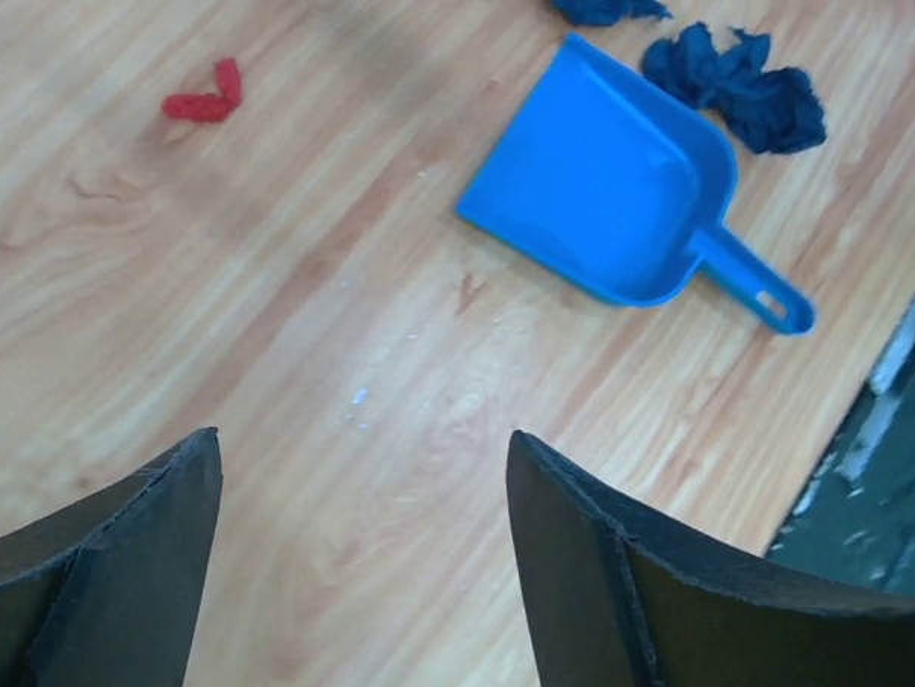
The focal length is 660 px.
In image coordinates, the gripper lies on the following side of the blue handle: left.
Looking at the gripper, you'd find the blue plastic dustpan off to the right in this shot.
